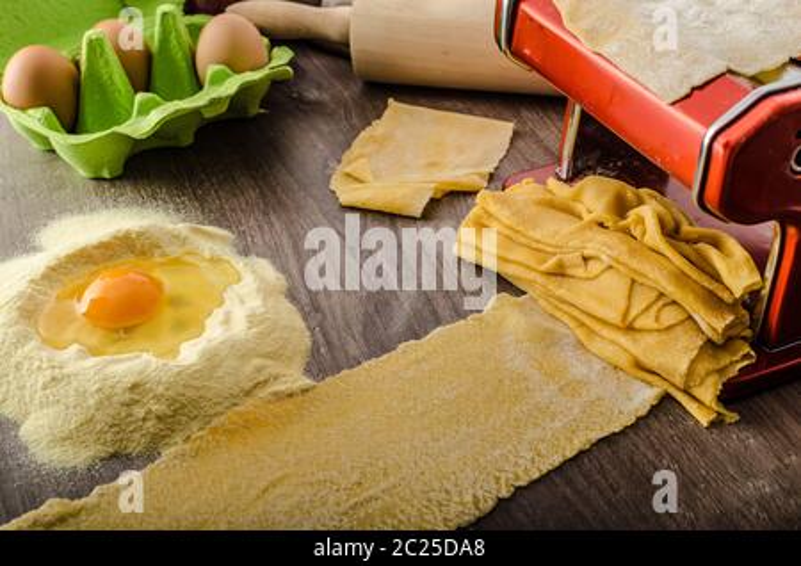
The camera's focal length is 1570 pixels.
Of the square pasta dough piece and the egg on table near (137, 305), the more distant from the viewpoint is the square pasta dough piece.
Comparing the folded pasta dough near (625, 280) and the brown egg near (230, 45), the more distant object is the brown egg.
In real life, the egg on table near (137, 305) is about 12.1 centimeters long.
At its longest, the folded pasta dough near (625, 280) measures roughly 18.3 centimeters.
The real width of the brown egg near (230, 45) is roughly 4.4 centimeters.
